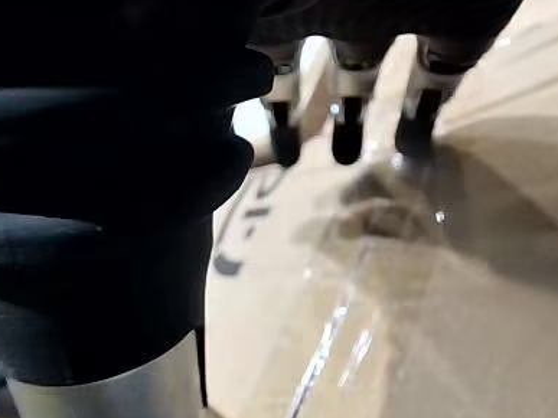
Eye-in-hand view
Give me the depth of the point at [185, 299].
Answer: 8.2cm
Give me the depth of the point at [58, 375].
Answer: 7.5cm
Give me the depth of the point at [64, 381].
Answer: 7.6cm
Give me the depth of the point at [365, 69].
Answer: 12.8cm
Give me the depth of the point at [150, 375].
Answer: 8.2cm
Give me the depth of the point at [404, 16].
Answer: 9.8cm
